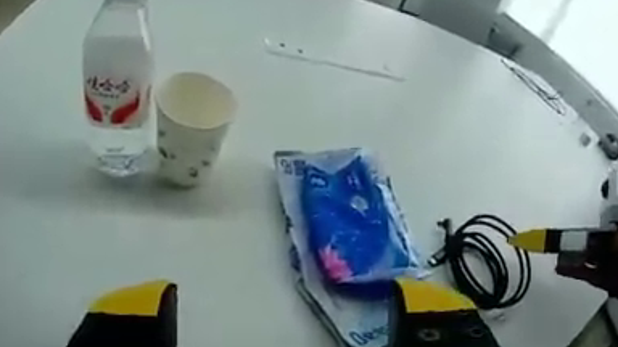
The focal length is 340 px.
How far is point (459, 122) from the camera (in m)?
0.598
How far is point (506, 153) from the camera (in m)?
0.578
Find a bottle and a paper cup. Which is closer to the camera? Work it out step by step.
Bottle: at (118, 44), depth ≈ 20.0 cm
Paper cup: at (197, 106), depth ≈ 27.6 cm
Compare the depths: 20.0 < 27.6
Closer: bottle
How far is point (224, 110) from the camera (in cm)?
27.2
